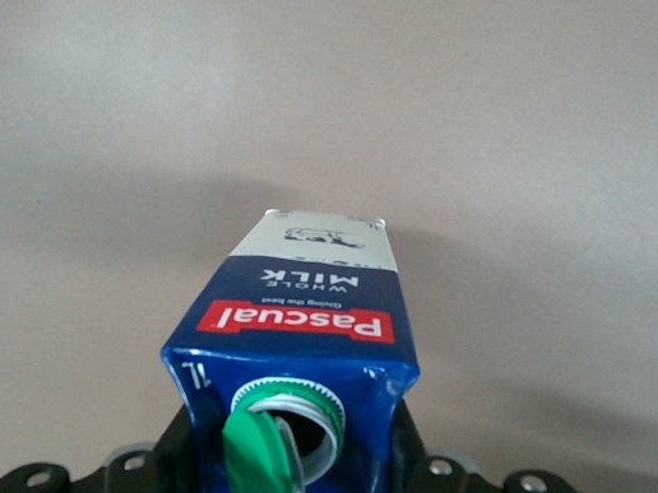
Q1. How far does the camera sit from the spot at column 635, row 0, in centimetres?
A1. approx. 39.6 cm

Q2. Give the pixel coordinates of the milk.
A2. column 299, row 308

